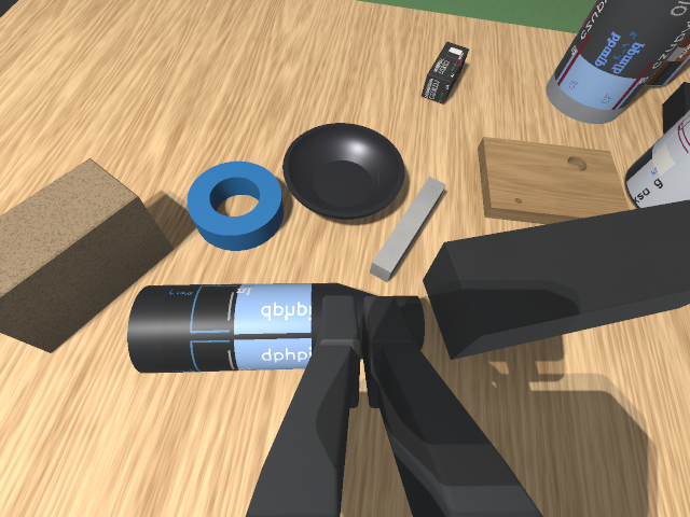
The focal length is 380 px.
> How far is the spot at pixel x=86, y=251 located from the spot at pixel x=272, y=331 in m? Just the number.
0.102
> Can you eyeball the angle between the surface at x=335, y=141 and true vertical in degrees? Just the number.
48
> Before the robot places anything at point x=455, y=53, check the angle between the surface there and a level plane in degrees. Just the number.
0
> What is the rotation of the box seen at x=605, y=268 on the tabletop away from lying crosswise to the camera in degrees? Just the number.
13
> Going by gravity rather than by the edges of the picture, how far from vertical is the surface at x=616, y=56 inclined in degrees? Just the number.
0
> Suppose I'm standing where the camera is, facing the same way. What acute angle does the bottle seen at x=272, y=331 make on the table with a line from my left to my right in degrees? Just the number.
2
